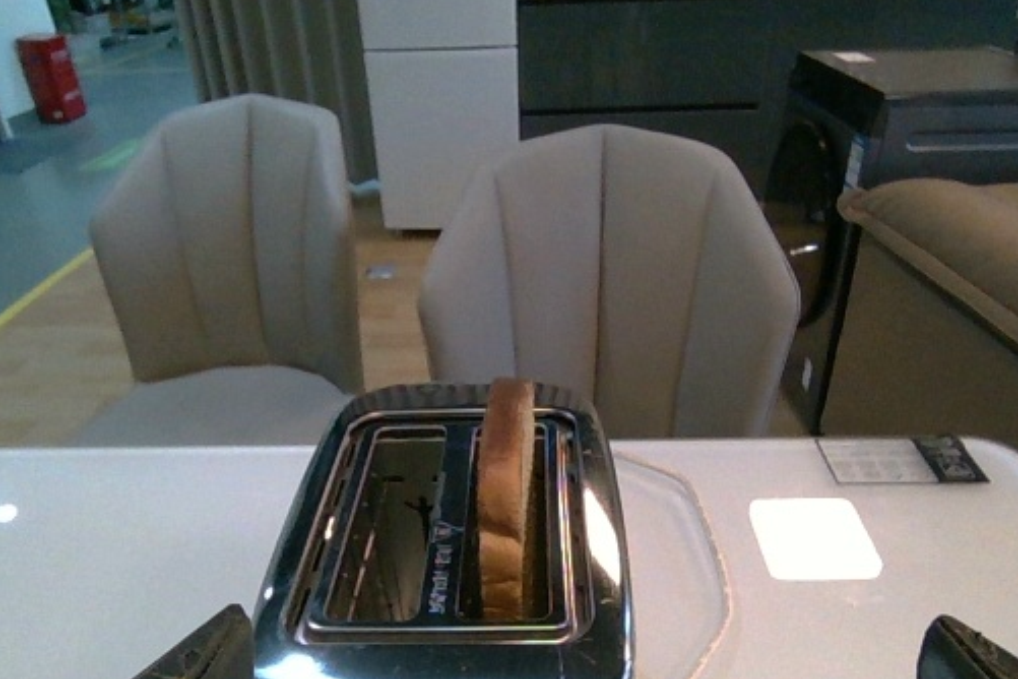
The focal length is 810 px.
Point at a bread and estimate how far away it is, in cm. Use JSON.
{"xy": [506, 505], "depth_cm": 33.4}
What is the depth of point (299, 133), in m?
1.318
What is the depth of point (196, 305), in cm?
147.3
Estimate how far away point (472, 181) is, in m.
1.061
